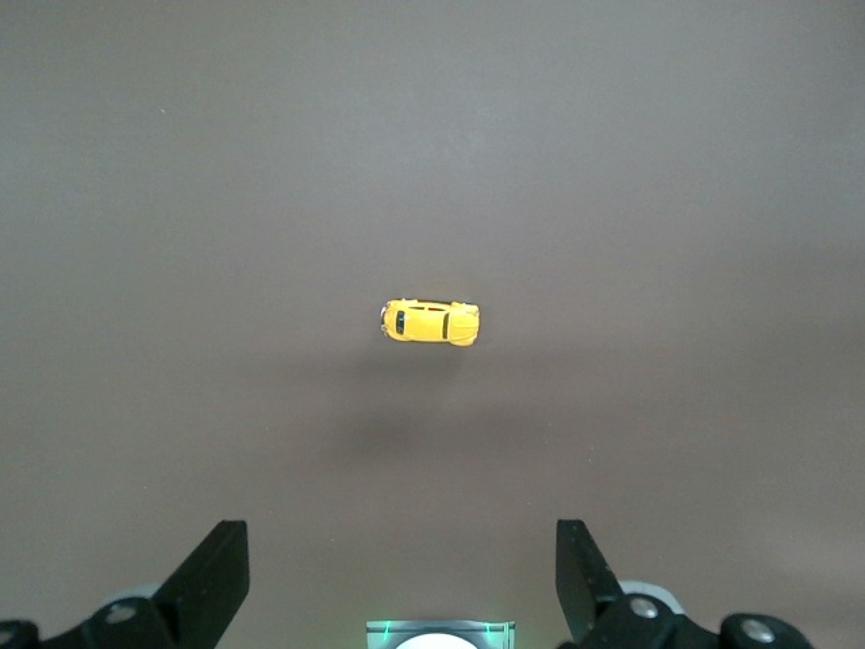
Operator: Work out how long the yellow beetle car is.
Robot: 10.9 centimetres
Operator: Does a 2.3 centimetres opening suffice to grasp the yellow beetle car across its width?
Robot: no
